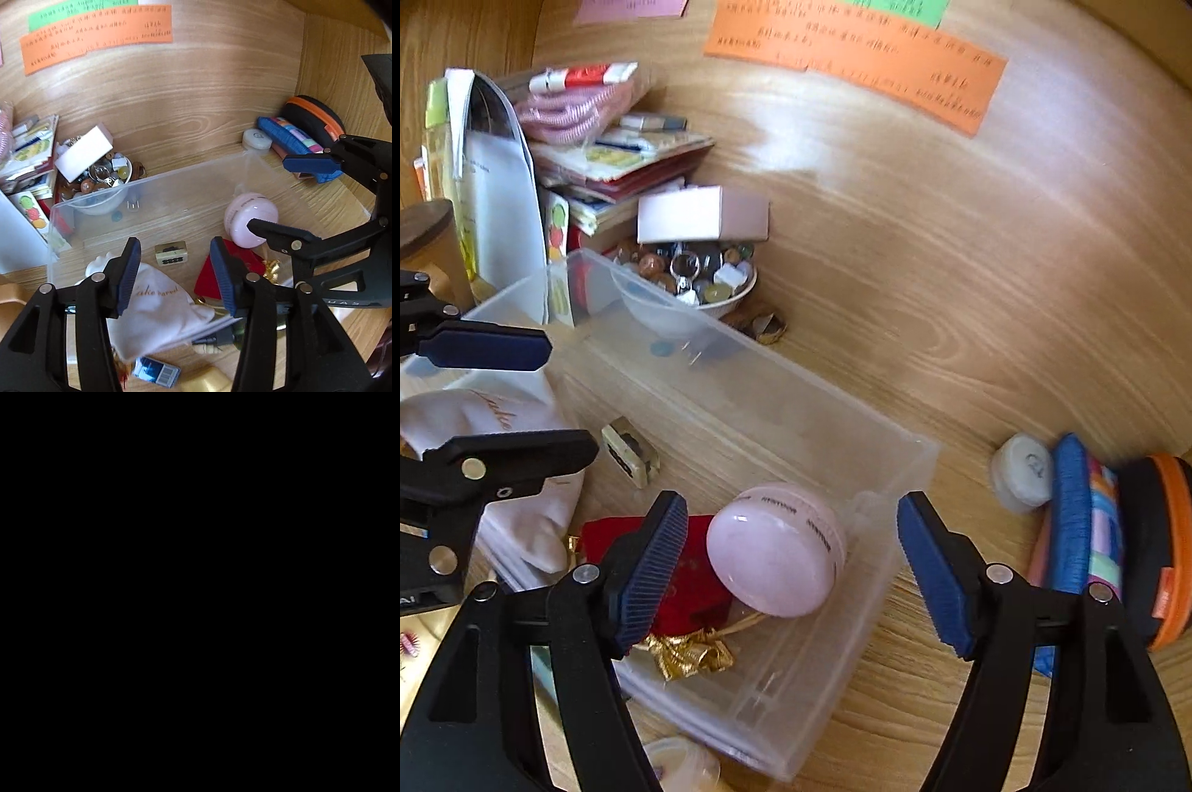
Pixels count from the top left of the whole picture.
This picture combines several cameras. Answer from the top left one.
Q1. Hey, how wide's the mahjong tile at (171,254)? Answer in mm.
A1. About 34 mm, judging by the image.

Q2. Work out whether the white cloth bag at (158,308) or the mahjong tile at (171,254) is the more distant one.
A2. It would be the mahjong tile.

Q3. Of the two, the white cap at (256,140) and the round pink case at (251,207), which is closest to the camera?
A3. The nearer one is the round pink case.

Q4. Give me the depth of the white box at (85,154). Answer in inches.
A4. Its depth is about 7.7 in.

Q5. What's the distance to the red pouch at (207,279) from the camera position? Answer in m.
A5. Roughly 0.179 m.

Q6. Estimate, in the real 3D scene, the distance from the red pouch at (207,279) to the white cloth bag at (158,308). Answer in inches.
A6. About 3.2 in.

